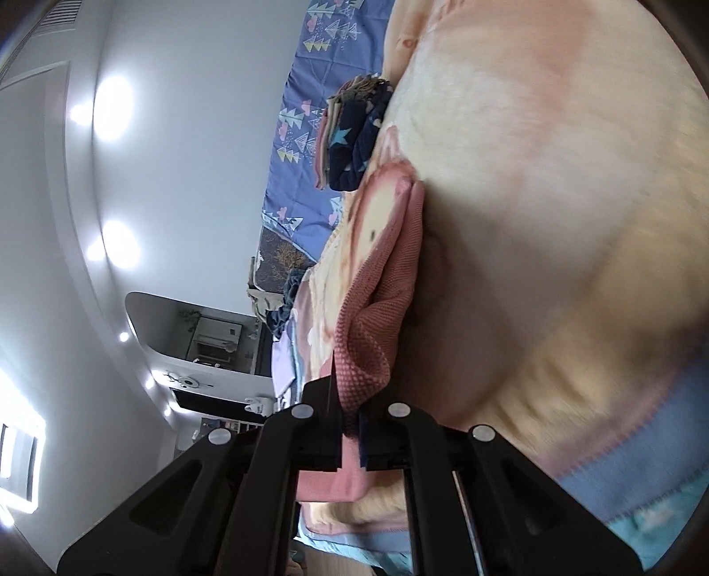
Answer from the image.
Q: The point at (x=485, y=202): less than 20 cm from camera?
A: Yes
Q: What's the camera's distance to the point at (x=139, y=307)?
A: The point at (x=139, y=307) sits about 258.1 cm away.
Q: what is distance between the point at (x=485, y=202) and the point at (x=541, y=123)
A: Approximately 7.2 cm.
